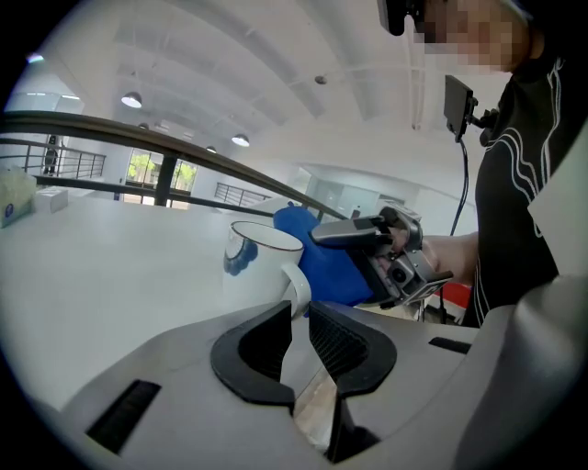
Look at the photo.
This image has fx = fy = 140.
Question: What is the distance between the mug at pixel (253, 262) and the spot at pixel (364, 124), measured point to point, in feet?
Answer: ~15.1 ft

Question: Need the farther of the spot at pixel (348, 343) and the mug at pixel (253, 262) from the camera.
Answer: The mug at pixel (253, 262), I'd say.

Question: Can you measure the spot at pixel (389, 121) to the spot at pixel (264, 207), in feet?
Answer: About 12.8 ft, straight-line.

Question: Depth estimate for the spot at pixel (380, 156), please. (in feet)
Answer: Approximately 9.3 ft.

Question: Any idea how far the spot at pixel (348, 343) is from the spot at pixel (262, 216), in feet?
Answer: Around 3.5 ft, point to point.

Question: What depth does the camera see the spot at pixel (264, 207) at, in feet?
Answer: The camera is 9.3 ft from the spot at pixel (264, 207).

